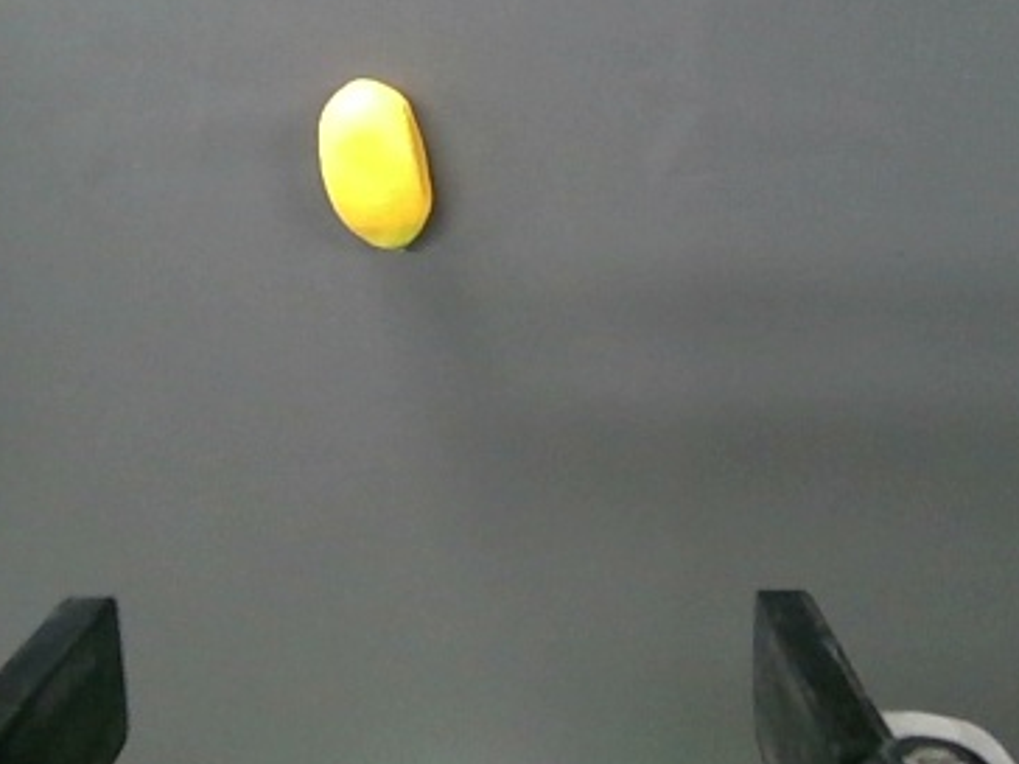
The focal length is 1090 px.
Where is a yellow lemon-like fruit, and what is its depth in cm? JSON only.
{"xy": [373, 152], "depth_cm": 52.5}
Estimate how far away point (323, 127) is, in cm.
53.3
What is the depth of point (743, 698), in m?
0.64
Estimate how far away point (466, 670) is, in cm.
63.7
